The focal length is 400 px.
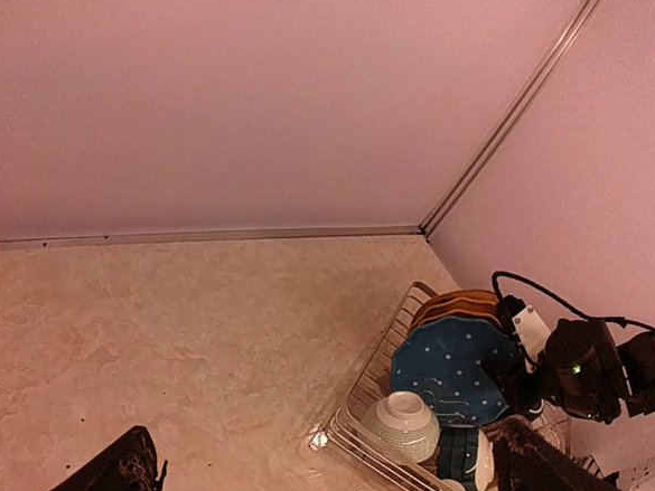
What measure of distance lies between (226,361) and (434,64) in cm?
59.4

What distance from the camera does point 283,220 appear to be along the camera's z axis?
77.7 centimetres

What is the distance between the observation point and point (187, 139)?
534mm

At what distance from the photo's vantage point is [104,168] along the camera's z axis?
496mm

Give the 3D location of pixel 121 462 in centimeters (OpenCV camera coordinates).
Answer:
(-4.8, 5.1, 7.4)

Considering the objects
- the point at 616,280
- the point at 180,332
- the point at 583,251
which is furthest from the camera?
the point at 583,251

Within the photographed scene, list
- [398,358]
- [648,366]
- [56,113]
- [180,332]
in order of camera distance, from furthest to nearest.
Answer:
[398,358] > [180,332] > [56,113] > [648,366]

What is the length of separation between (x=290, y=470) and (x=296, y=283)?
1.062 feet

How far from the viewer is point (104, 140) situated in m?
0.47

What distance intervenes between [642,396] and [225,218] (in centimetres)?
67.4

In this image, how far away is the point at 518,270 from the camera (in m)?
0.86

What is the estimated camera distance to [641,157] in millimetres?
615

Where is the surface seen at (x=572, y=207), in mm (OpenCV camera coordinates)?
(536, -85, 751)

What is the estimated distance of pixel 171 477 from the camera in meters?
0.37

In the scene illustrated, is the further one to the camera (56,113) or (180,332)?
(180,332)

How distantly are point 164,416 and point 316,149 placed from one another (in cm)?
48.4

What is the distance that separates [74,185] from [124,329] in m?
0.22

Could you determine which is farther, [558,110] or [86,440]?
[558,110]

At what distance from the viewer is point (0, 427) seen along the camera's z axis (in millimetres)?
300

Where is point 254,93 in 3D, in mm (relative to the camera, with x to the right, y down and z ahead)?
(-103, -217, 531)

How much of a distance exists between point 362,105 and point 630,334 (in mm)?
705

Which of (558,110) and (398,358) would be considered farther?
(558,110)

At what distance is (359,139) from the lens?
0.70 meters
